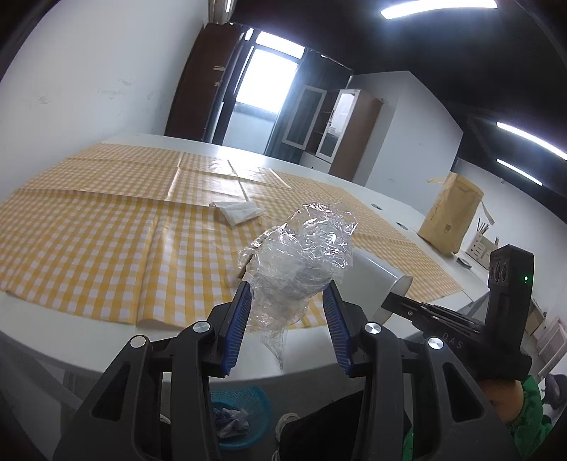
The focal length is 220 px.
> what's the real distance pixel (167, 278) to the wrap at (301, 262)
17.7 cm
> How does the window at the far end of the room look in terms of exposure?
The window is overexposed and looks almost pure white.
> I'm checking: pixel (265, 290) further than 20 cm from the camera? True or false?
false
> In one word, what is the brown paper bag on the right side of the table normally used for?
Carrying
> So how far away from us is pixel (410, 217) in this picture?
122.9 cm
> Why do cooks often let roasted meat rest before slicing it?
Resting helps the meat hold on to its juices when it is cut.
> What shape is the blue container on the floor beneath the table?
Round
